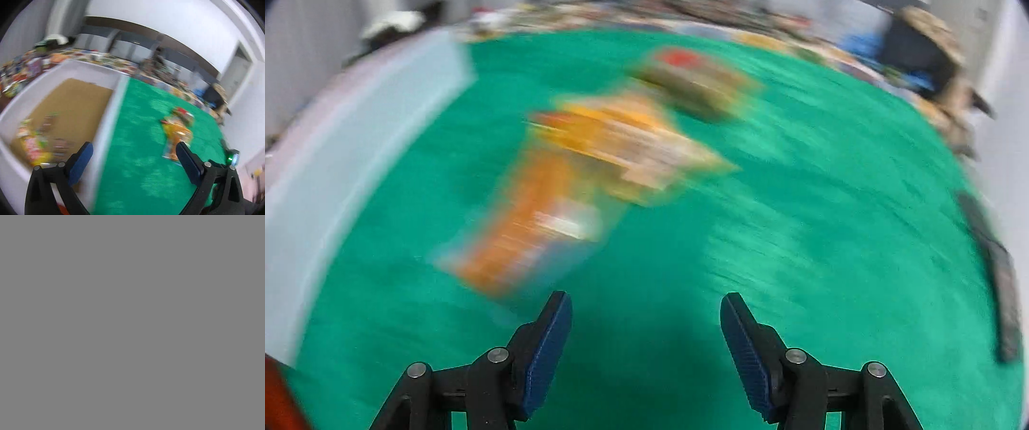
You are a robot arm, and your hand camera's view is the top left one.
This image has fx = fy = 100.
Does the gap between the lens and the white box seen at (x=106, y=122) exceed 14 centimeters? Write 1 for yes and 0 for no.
1
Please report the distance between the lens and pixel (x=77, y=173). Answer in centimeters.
Roughly 6.8 centimeters.
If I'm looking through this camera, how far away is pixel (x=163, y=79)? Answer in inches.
I'd estimate 41.8 inches.
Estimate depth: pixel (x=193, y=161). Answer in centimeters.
About 7.0 centimeters from the camera.
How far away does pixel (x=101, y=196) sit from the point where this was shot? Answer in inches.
I'd say 6.7 inches.
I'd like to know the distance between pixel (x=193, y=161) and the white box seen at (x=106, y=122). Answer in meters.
Looks like 0.181 meters.
